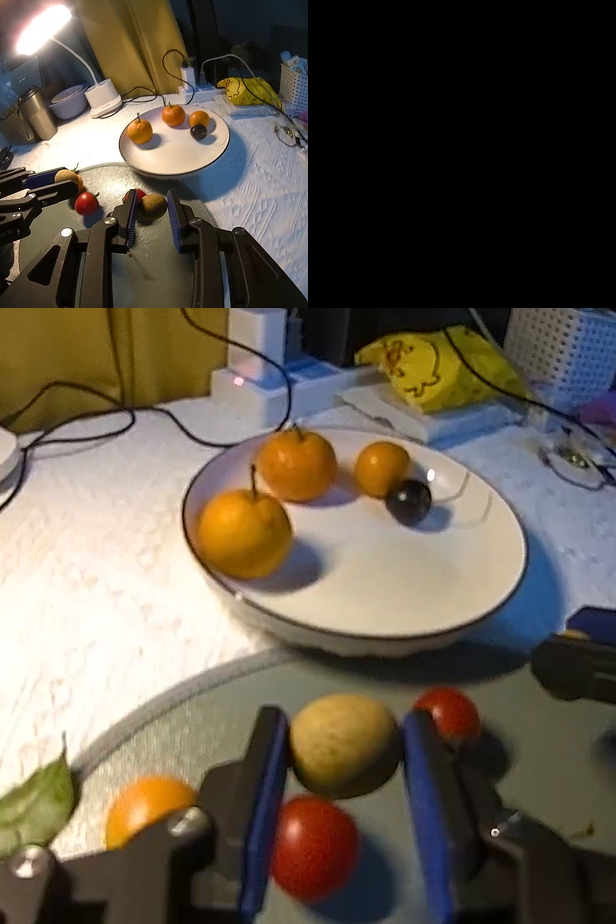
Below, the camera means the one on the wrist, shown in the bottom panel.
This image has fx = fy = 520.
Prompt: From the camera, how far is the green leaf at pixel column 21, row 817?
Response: 0.148 m.

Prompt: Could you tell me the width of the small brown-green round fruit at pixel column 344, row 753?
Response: 0.025 m or so.

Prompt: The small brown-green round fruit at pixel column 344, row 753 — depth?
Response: About 0.108 m.

